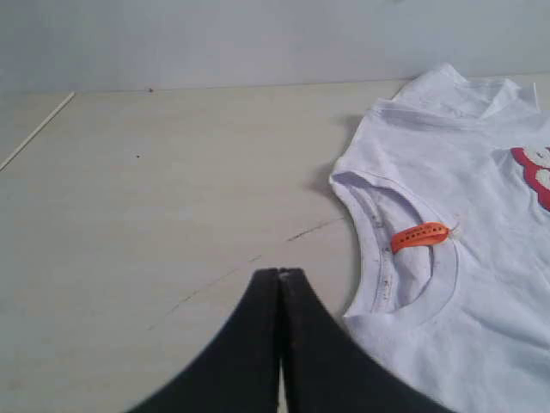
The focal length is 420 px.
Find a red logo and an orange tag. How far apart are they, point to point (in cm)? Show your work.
Red logo: at (534, 158), depth ~ 45.3 cm
Orange tag: at (430, 232), depth ~ 36.1 cm
Gap in the image plane ~ 15.8 cm
Depth gap = 45.3 - 36.1 = 9.2 cm
Total distance = sqrt(gap in the image plane**2 + depth gap**2) = sqrt(15.8**2 + 9.2**2) = 18.3 cm
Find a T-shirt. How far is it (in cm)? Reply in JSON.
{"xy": [451, 314], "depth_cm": 31.0}
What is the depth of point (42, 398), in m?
0.274
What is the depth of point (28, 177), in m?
0.490
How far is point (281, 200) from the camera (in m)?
0.430
